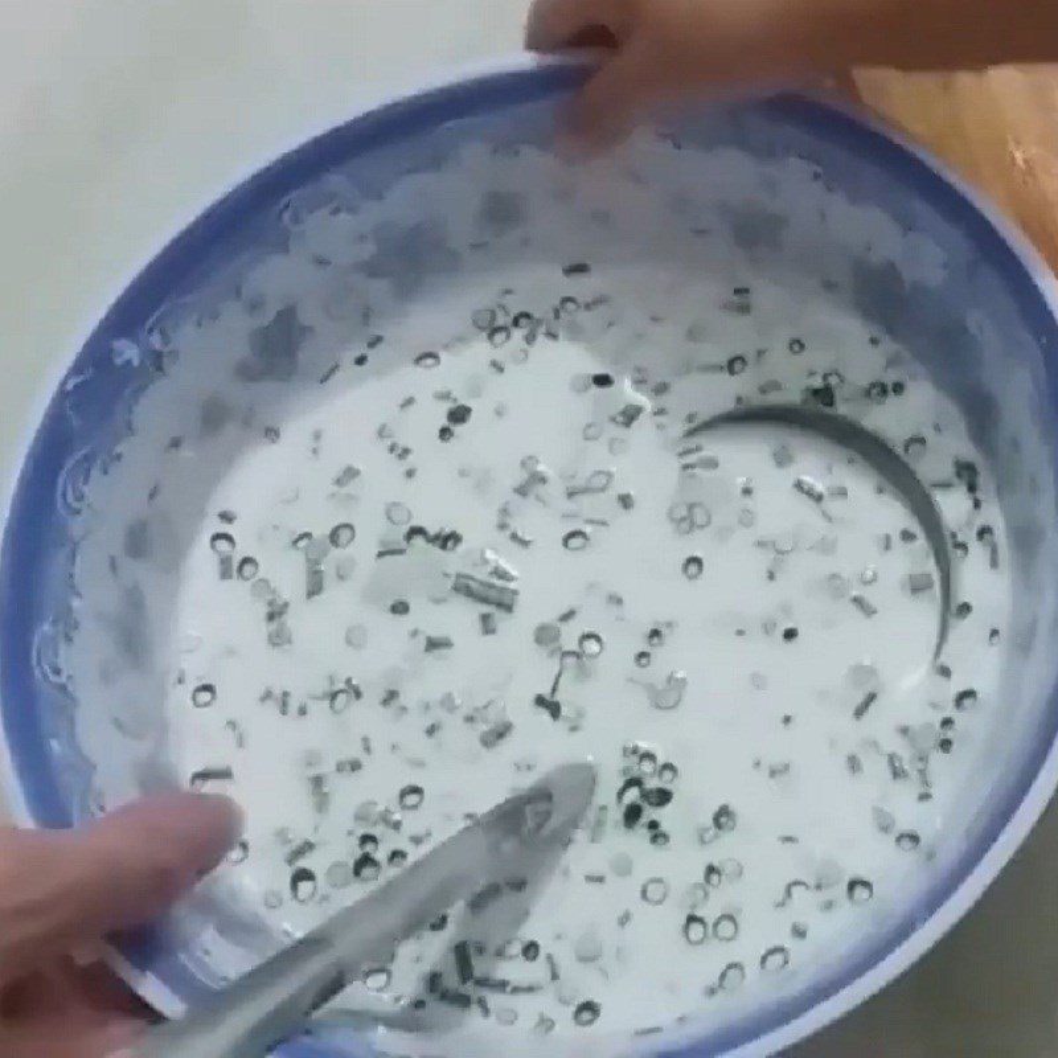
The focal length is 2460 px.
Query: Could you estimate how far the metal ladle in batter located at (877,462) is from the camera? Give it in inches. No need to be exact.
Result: I'd estimate 24 inches.
